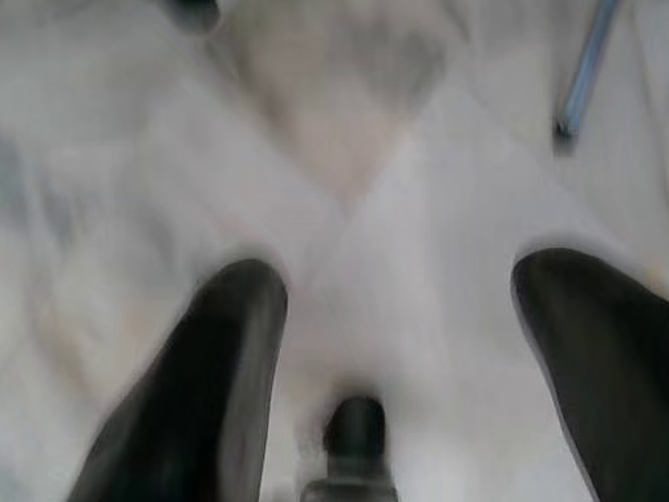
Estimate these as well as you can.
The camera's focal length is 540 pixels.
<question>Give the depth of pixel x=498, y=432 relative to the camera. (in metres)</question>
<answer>0.615 metres</answer>
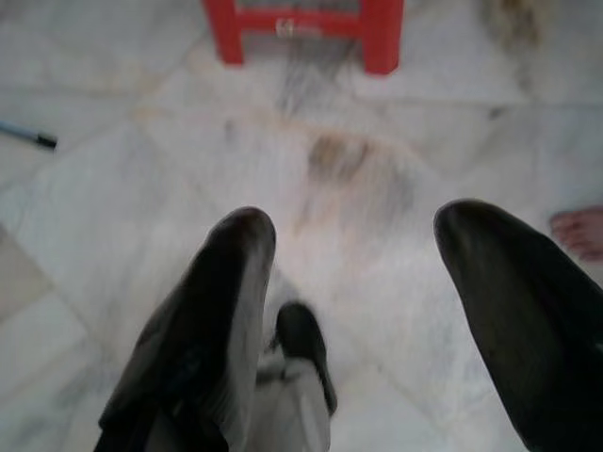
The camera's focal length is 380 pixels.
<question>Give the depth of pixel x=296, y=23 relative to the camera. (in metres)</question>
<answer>0.591 metres</answer>
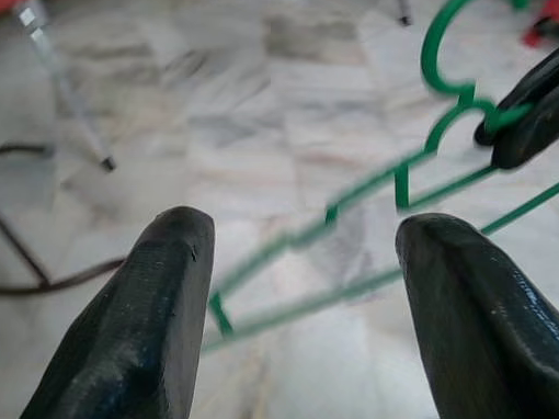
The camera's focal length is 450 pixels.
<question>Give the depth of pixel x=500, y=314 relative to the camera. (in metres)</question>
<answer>0.063 metres</answer>
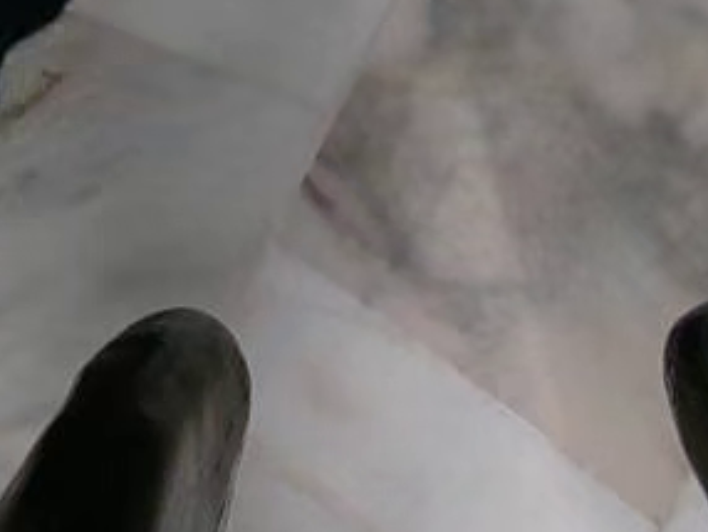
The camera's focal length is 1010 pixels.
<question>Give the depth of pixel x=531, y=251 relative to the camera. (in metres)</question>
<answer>0.675 metres</answer>
